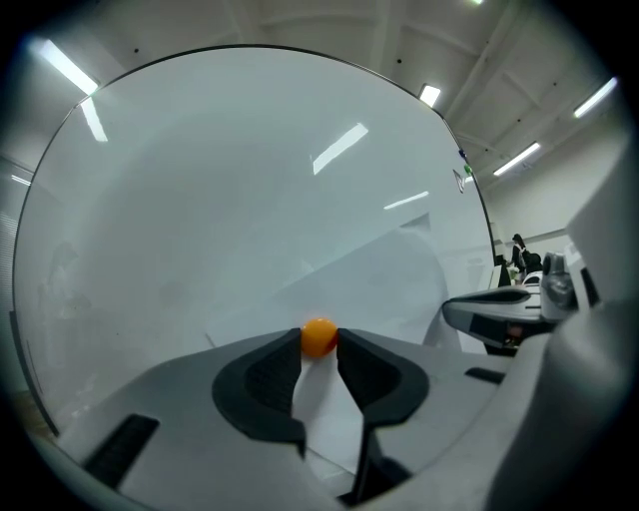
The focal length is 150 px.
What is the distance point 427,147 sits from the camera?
0.691 ft

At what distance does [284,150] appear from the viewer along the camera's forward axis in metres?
0.123

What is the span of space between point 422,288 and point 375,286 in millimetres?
64

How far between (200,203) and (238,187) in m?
0.033

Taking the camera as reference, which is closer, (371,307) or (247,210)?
(247,210)

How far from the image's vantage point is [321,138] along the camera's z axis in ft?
0.452

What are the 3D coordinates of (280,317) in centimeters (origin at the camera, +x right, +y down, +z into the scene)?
(-3.0, 4.7, 10.7)

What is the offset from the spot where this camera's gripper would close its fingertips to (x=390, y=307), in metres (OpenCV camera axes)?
(0.061, -0.003, 0.022)

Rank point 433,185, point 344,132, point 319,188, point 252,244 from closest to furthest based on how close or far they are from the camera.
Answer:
point 252,244 < point 319,188 < point 344,132 < point 433,185

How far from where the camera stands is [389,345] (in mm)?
66

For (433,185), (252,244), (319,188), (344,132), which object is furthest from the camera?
(433,185)

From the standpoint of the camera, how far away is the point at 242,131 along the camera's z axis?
0.372 feet

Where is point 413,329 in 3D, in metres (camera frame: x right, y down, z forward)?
(0.100, 0.079, 0.135)

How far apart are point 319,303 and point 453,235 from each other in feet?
0.747

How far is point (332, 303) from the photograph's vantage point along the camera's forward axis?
0.389 ft

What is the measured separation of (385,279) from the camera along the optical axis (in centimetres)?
13.5

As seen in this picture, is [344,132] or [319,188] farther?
[344,132]

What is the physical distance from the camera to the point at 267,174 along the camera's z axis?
115 mm

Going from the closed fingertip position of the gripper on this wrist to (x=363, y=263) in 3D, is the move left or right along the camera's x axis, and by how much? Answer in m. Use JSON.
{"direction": "right", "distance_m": 0.032}

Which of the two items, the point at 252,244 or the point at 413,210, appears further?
the point at 413,210

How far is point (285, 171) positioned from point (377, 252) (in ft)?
0.366

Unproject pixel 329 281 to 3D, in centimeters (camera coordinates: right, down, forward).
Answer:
(0.9, 2.2, 12.0)

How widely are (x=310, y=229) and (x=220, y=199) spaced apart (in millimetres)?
76

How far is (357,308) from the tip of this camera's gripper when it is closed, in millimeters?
30

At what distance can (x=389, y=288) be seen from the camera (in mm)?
135

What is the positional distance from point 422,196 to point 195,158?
261 mm
